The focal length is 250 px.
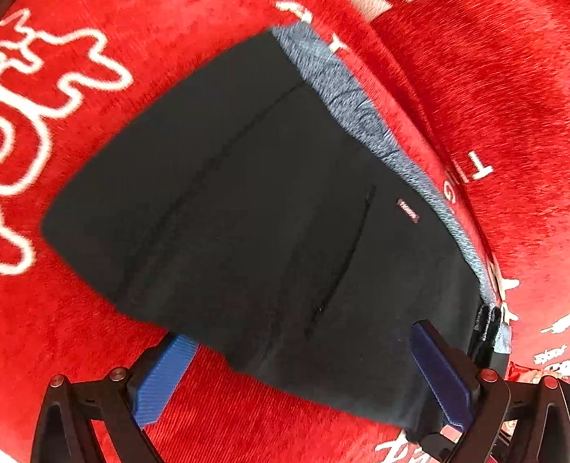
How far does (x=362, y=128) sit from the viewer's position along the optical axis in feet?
0.578

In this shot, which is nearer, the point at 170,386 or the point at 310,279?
the point at 170,386

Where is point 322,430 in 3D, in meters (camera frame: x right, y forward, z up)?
(0.023, 0.131, -0.135)

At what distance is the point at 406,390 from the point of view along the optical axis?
0.506ft

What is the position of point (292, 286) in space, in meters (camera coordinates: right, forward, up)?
(0.004, 0.133, -0.030)

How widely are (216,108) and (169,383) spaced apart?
0.135 m

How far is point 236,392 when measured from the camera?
0.113 m

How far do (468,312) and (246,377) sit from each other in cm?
24.6

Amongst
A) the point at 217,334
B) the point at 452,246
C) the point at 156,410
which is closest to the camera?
the point at 156,410

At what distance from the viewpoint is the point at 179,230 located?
10.9 cm

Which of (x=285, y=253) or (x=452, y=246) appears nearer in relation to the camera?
(x=285, y=253)

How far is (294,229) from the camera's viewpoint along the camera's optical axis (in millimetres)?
140

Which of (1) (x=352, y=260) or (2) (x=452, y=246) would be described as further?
(2) (x=452, y=246)

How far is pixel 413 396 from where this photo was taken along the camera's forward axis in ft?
0.513

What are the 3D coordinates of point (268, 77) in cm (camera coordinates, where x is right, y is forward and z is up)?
(-1.2, 14.1, 9.9)

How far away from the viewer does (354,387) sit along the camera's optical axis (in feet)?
0.447

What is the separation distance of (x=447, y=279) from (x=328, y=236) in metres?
0.148

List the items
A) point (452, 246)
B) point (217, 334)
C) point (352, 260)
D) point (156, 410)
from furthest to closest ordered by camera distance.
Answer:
1. point (452, 246)
2. point (352, 260)
3. point (217, 334)
4. point (156, 410)

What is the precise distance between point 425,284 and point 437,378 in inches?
5.08

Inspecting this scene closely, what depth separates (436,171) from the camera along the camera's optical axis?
234mm

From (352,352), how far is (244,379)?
0.069 m

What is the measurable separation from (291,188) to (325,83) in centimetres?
9.0

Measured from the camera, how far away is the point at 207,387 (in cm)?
10.6
